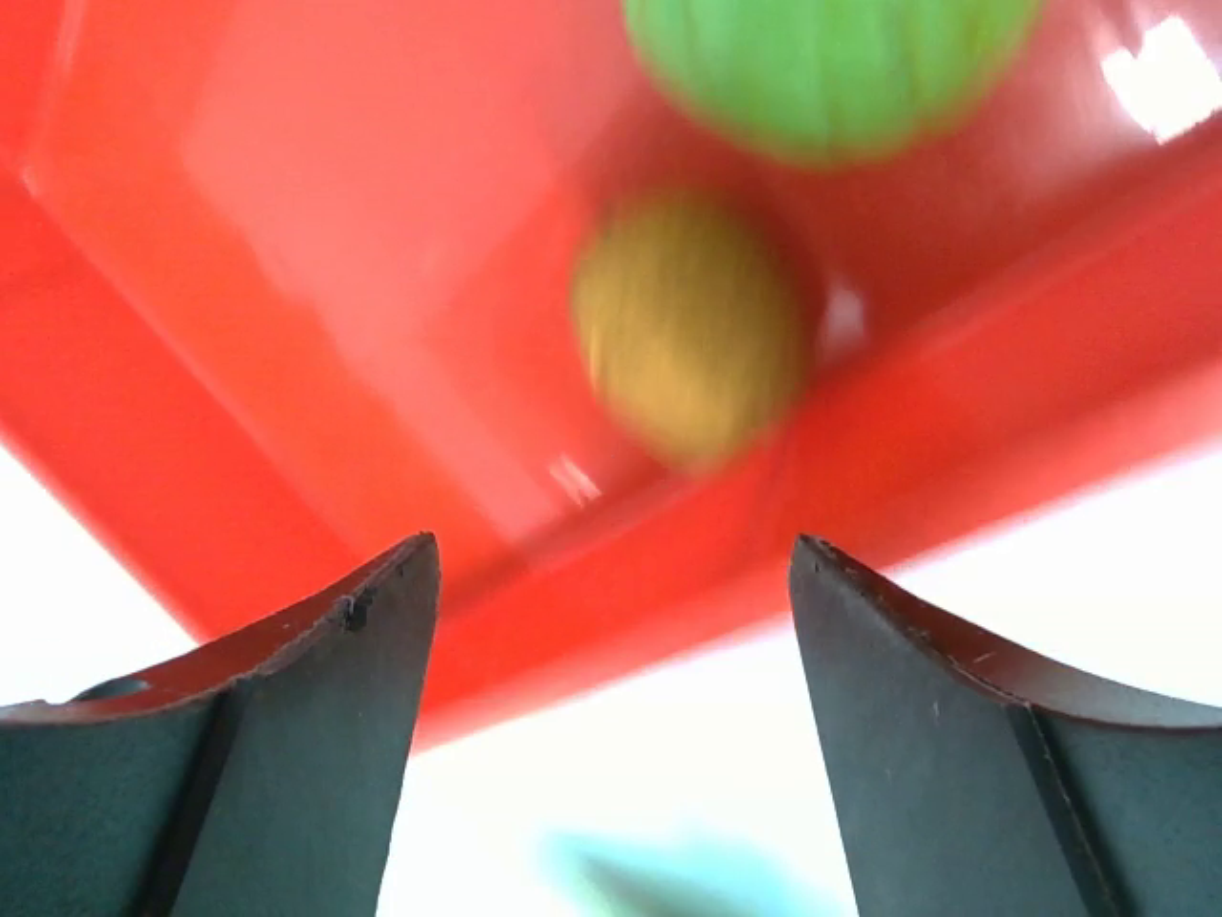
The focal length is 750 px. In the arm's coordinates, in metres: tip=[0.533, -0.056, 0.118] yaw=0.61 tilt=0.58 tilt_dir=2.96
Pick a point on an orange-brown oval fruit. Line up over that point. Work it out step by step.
Orange-brown oval fruit: at (694, 339)
Spot straight below the gripper: (690, 454)
Gap right in the picture ≈ 0.000 m
Gap up in the picture ≈ 0.029 m
Picture right, in the arm's axes = (cos(yaw), sin(yaw)) = (cos(0.61), sin(0.61)) = (0.820, 0.573)
Picture up, in the arm's axes = (-sin(yaw), cos(yaw)) = (-0.573, 0.820)
Move = gap right · picture right + gap up · picture up = 0.000 · (0.820, 0.573) + 0.029 · (-0.573, 0.820) = (-0.017, 0.024) m
Goal = tip + move = (0.533, -0.056) + (-0.017, 0.024) = (0.516, -0.032) m
Length of the move = √((-0.017)² + 0.024²) = 0.029 m
Already lined up (within 0.02 m)? 0.029 ≥ 0.02, so no
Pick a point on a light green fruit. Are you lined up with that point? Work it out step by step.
Light green fruit: at (812, 81)
Spot straight below the gripper: (690, 454)
Gap right in the picture ≈ 0.019 m
Gap up in the picture ≈ 0.083 m
Picture right, in the arm's axes = (cos(yaw), sin(yaw)) = (cos(0.61), sin(0.61)) = (0.820, 0.573)
Picture up, in the arm's axes = (-sin(yaw), cos(yaw)) = (-0.573, 0.820)
Move = gap right · picture right + gap up · picture up = 0.019 · (0.820, 0.573) + 0.083 · (-0.573, 0.820) = (-0.032, 0.079) m
Goal = tip + move = (0.533, -0.056) + (-0.032, 0.079) = (0.501, 0.023) m
Length of the move = √((-0.032)² + 0.079²) = 0.085 m
Lined up (within 0.02 m)? 0.085 ≥ 0.02, so no
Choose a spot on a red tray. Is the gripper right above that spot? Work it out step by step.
Red tray: at (294, 224)
Spot straight below the gripper: (690, 454)
Gap right in the picture ≈ -0.156 m
Gap up in the picture ≈ 0.040 m
Picture right, in the arm's axes = (cos(yaw), sin(yaw)) = (cos(0.61), sin(0.61)) = (0.820, 0.573)
Picture up, in the arm's axes = (-sin(yaw), cos(yaw)) = (-0.573, 0.820)
Move = gap right · picture right + gap up · picture up = -0.156 · (0.820, 0.573) + 0.040 · (-0.573, 0.820) = (-0.151, -0.057) m
Goal = tip + move = (0.533, -0.056) + (-0.151, -0.057) = (0.382, -0.113) m
Length of the move = √((-0.151)² + (-0.057)²) = 0.161 m
Lined up (within 0.02 m)? 0.161 ≥ 0.02, so no
